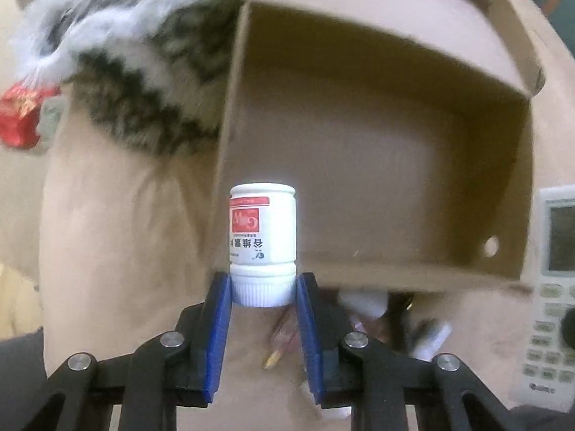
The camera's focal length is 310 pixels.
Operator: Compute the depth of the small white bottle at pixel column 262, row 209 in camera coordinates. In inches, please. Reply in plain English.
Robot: The distance between the lens and the small white bottle at pixel column 262, row 209 is 4.7 in.
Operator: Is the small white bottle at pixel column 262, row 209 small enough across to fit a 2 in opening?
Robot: yep
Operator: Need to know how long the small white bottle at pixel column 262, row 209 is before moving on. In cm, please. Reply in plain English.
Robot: Along its longest axis, the small white bottle at pixel column 262, row 209 measures 4.8 cm.
